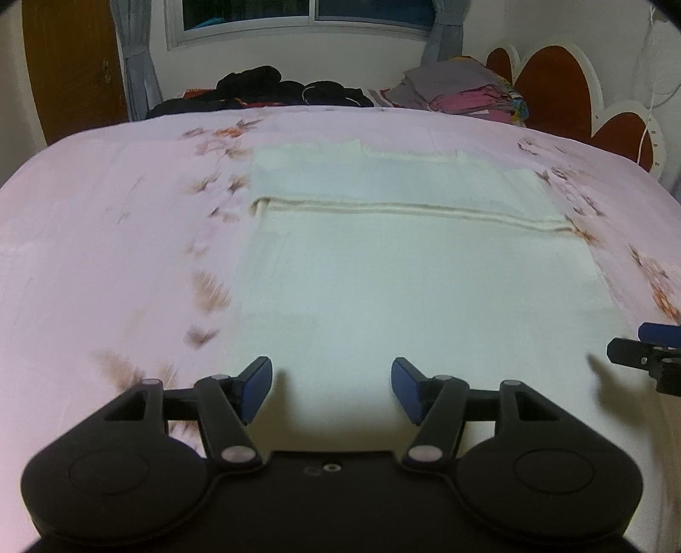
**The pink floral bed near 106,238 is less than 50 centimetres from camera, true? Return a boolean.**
True

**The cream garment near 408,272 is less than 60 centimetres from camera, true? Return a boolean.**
True

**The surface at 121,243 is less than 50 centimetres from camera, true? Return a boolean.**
True

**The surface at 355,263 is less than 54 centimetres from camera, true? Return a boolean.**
True

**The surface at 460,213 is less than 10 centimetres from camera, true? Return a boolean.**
False

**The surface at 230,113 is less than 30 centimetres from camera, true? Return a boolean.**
False

